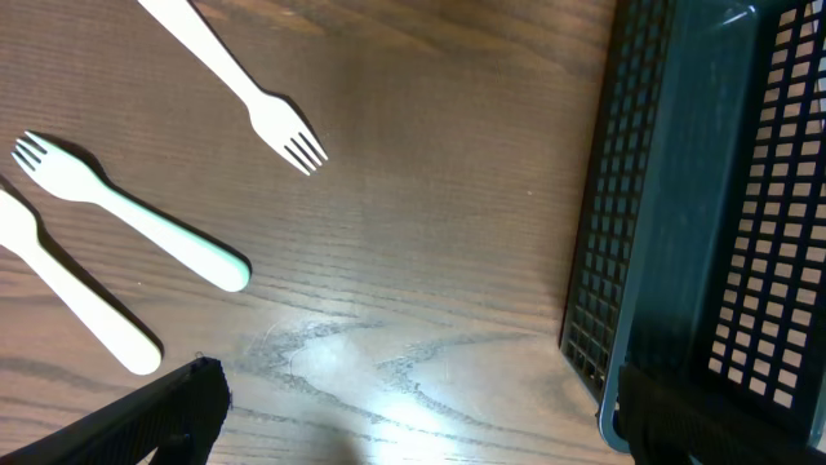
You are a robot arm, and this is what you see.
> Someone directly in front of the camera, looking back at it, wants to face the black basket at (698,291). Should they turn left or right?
Left
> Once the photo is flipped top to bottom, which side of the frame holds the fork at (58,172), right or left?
Left
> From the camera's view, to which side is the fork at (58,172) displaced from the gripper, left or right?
Left
